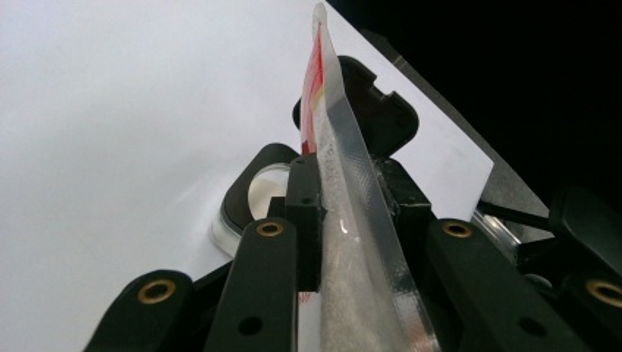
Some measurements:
what is distance of the spot at x=451, y=132 to the camera 44.9cm
what is distance of the black hinged lid at x=382, y=110 to the camera 19.8cm
what is distance of the spot at x=96, y=204 to the camera 24.7cm
what is distance of the spot at x=495, y=178 to the camera 143.8cm
what is distance of the spot at x=345, y=37 to the camera 43.2cm
what is distance of the spot at x=88, y=270 to the camera 23.0cm
Range to the spot at x=187, y=118? 30.3cm
How far is the black hinged lid at x=382, y=110 located from the spot at x=88, y=270? 23.6cm
